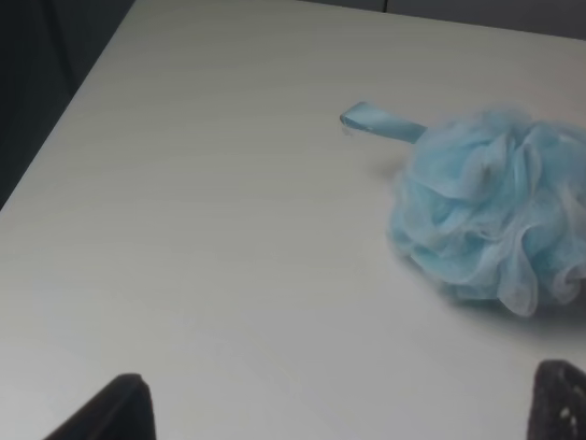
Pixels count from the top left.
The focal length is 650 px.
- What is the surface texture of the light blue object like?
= It is made of soft, ruffled mesh gathered into many folds.
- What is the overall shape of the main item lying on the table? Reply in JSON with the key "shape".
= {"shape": "roughly round"}
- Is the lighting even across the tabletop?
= No, the tabletop looks brighter toward the front and dimmer toward the back.
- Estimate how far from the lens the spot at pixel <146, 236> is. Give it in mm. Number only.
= 427
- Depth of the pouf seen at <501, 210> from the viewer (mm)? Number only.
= 342
